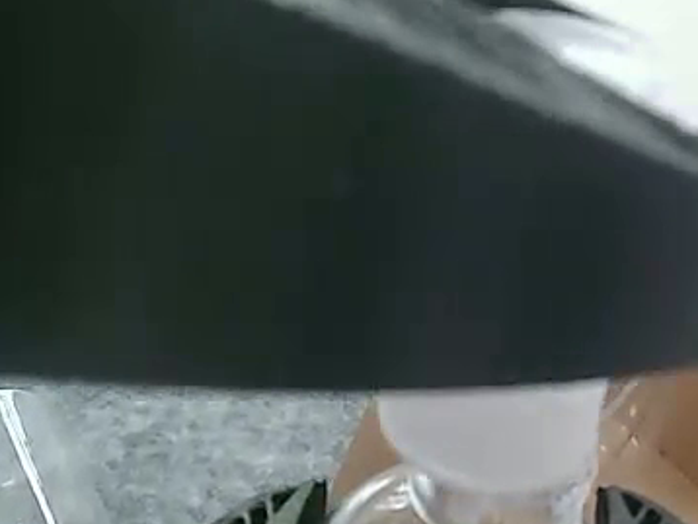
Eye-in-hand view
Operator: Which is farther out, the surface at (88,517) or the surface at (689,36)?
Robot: the surface at (689,36)
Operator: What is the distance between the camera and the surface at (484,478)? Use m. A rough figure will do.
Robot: 0.10 m
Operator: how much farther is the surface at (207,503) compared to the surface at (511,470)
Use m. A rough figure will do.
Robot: 0.18 m
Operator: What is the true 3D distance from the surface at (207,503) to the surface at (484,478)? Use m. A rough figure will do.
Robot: 0.20 m
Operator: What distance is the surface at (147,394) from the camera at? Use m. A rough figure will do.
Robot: 0.31 m
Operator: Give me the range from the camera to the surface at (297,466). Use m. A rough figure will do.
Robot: 0.30 m
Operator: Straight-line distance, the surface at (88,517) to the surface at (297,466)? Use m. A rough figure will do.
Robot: 0.07 m
